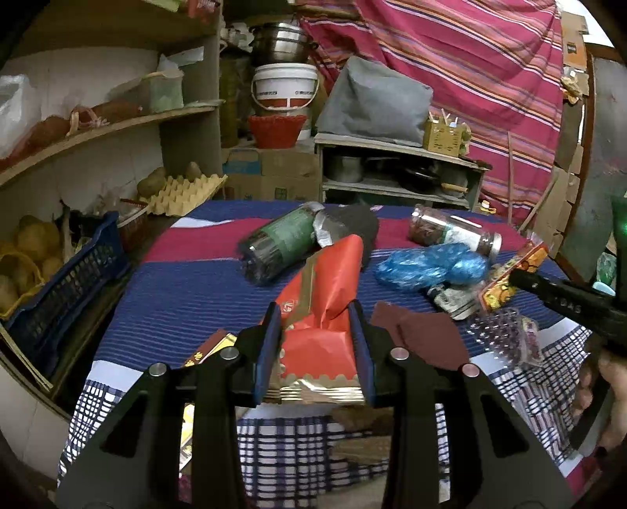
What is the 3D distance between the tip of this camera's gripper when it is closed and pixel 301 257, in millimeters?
186

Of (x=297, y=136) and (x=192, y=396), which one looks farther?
(x=297, y=136)

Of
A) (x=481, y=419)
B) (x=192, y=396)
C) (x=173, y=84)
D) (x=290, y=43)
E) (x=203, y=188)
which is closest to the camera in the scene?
(x=481, y=419)

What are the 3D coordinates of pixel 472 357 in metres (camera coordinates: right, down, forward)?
(0.159, 0.108, 0.186)

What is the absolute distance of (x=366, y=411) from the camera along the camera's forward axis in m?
0.14

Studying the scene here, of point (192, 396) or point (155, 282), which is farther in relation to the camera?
point (155, 282)

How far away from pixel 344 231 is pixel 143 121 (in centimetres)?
47.5

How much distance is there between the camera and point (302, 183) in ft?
2.71

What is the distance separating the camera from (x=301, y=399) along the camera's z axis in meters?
0.08

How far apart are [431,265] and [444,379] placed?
8.34 inches

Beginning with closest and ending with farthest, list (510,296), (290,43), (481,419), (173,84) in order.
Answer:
(481,419) < (510,296) < (173,84) < (290,43)

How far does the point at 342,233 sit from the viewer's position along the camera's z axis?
28.4 centimetres

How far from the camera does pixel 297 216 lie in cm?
29.9

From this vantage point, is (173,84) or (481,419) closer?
(481,419)

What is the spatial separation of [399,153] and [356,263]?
101.0cm

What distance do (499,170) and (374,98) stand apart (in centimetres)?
103.4

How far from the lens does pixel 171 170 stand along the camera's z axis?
0.80 m

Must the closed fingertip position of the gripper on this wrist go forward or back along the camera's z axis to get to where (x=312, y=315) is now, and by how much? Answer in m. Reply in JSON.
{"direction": "back", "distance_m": 0.023}

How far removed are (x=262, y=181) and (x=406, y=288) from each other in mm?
706

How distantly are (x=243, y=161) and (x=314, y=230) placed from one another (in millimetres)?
638

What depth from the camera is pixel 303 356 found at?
9.1 centimetres

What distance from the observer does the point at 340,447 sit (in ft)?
0.35

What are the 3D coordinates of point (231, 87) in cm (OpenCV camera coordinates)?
(-34.8, -68.4, 81.4)

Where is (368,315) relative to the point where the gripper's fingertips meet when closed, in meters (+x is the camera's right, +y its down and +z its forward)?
(0.057, 0.033, 0.109)

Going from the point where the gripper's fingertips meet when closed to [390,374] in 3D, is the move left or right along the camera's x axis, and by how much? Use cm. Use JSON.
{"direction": "right", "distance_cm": 2.4}

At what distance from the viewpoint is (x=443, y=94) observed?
0.98 meters

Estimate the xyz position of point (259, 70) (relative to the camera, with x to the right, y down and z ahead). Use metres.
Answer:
(-0.240, -0.798, 0.847)
